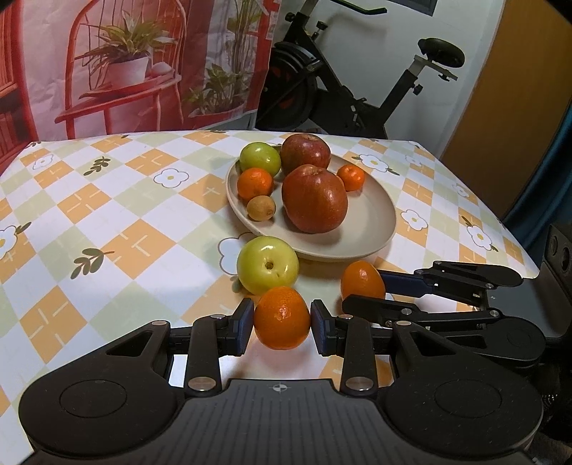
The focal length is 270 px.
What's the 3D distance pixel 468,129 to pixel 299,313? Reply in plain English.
Pixel 468,129 and pixel 299,313 sit about 0.866 m from each other.

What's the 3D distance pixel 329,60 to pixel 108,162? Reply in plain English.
Pixel 329,60 and pixel 108,162 sit about 1.400 m from each other.

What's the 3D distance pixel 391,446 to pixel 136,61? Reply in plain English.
Pixel 391,446 and pixel 136,61 sit about 0.893 m from each other.

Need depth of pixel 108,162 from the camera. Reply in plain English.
Pixel 108,162 sits 0.303 m from the camera.

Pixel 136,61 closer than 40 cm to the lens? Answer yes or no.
no

